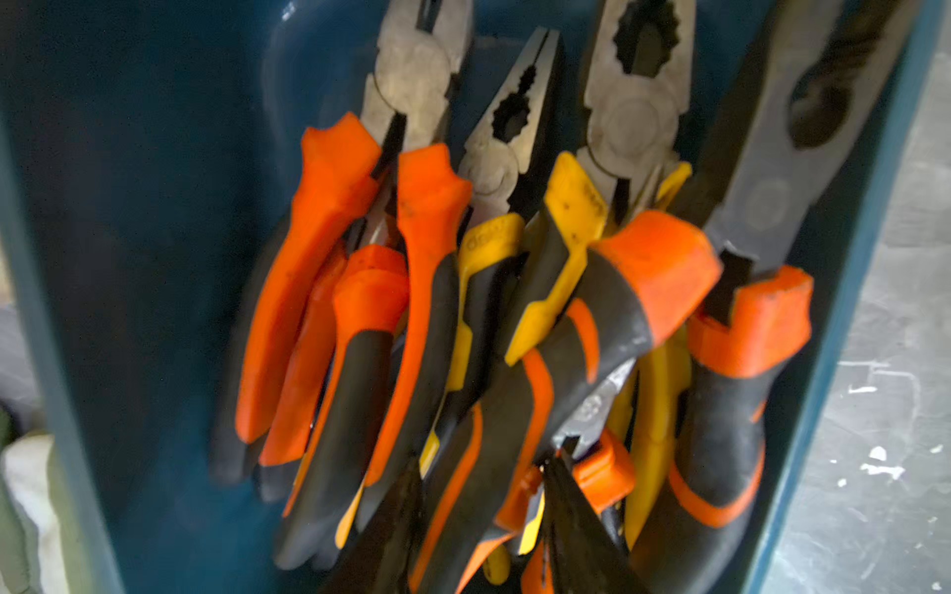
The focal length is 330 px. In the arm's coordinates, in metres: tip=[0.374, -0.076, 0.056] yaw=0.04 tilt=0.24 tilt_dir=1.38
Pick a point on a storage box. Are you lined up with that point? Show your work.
Storage box: pixel (102, 231)
Going straight down, the gripper lands at: (478, 474)
Offset right in the picture ≈ -0.077 m
Offset up in the picture ≈ 0.066 m
Picture right, in the arm's axes = (cos(yaw), sin(yaw)) = (cos(0.04), sin(0.04)) = (0.999, 0.040)
Picture up, in the arm's axes = (-sin(yaw), cos(yaw)) = (-0.040, 0.999)
Move = offset right * picture right + offset up * picture up = -0.077 * (0.999, 0.040) + 0.066 * (-0.040, 0.999) = (-0.080, 0.063) m
New position = tip + move = (0.374, -0.076) + (-0.080, 0.063) = (0.294, -0.013) m
Distance to move = sqrt((-0.080)^2 + 0.063^2) = 0.102 m
Lined up (within 0.02 m)? 0.102 >= 0.02, so no
